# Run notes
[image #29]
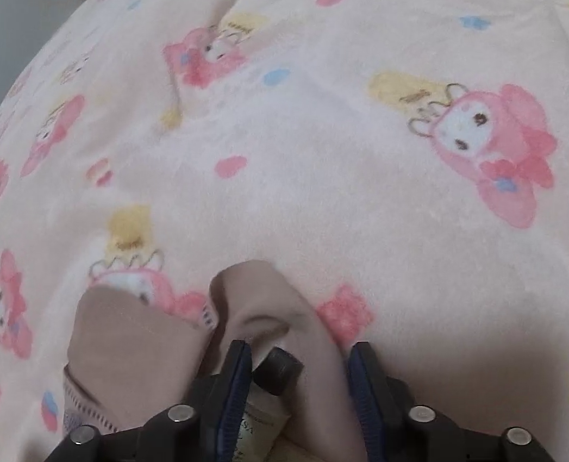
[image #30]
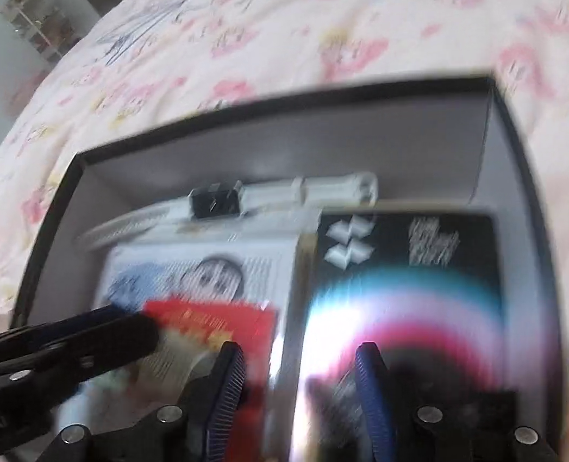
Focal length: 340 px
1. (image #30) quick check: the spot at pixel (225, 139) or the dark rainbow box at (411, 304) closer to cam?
the dark rainbow box at (411, 304)
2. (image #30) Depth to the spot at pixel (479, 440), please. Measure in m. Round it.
0.06 metres
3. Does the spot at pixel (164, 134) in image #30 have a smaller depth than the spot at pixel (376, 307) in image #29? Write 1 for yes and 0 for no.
0
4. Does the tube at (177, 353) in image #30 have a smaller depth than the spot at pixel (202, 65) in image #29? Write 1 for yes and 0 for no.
1
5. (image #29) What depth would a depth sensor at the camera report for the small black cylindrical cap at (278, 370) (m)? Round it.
0.11 metres
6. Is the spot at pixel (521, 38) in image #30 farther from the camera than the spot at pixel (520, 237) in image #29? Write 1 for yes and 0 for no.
1
